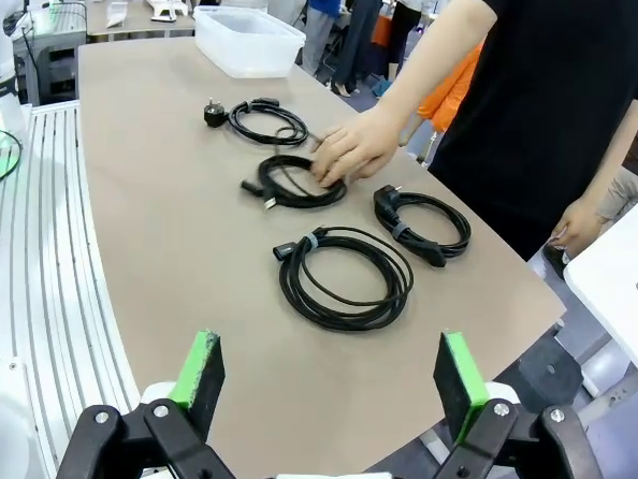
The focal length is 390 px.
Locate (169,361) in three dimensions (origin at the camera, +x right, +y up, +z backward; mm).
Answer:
(-141, -114, -334)

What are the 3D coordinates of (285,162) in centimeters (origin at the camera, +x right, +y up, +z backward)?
(-5.5, 12.4, -61.9)

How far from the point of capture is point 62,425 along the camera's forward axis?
0.367m

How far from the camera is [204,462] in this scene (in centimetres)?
7.4

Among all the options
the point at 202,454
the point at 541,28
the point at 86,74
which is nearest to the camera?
the point at 202,454

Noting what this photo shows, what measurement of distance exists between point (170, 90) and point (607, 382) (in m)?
2.388

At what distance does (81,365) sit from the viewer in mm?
435

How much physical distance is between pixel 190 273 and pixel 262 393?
6.33 inches

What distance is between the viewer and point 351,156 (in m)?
0.552

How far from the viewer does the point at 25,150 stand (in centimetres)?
71.5

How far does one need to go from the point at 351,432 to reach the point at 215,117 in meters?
0.548

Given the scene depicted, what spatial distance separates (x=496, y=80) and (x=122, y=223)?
27.11 inches

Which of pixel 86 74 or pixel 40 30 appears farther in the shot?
pixel 40 30

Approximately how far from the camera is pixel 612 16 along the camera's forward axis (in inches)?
17.82

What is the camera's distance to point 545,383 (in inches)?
38.89

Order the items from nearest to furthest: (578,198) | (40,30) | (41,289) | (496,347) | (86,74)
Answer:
(496,347) < (41,289) < (578,198) < (86,74) < (40,30)

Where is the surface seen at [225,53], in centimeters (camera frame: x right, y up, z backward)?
(-22.0, 43.7, -82.0)

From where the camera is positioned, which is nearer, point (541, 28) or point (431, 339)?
point (431, 339)

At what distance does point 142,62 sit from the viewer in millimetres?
836

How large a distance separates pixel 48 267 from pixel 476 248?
0.696 m

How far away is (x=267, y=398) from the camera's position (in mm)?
333

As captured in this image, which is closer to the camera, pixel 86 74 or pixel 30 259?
pixel 30 259

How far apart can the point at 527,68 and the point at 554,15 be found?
0.387 ft
